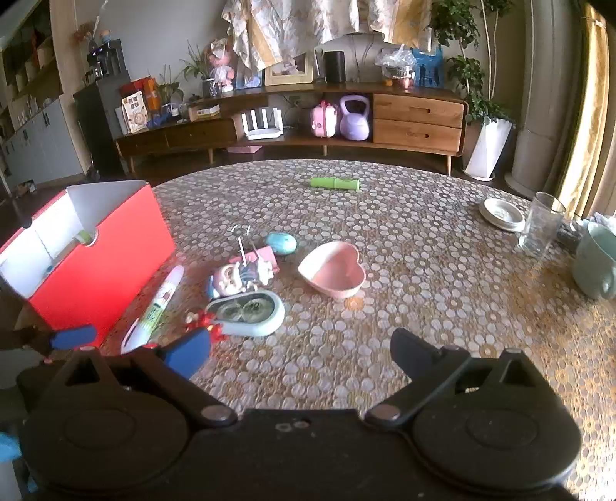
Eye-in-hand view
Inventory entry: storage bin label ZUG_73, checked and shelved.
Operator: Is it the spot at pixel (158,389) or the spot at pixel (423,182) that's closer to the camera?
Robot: The closer one is the spot at pixel (158,389).
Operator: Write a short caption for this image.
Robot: Robot gripper at a cluttered floral-patterned table
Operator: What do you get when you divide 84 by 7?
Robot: Dividing 84 by 7 gives 12.
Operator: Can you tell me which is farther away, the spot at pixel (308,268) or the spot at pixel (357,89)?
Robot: The spot at pixel (357,89), by depth.
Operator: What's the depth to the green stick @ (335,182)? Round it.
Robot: Around 45 cm.
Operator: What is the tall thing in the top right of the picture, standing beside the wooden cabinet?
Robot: It is a leafy green plant in a white pot.
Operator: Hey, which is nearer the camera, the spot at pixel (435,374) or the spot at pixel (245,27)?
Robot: The spot at pixel (435,374) is in front.
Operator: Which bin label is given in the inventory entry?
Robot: ZUG_73
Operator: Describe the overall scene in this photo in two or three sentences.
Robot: A table with a floral-patterned covering holds a scattering of small items, with dark gripper parts in the foreground. Behind it, a low wooden cabinet stands against the wall with plants and household objects on and around it.
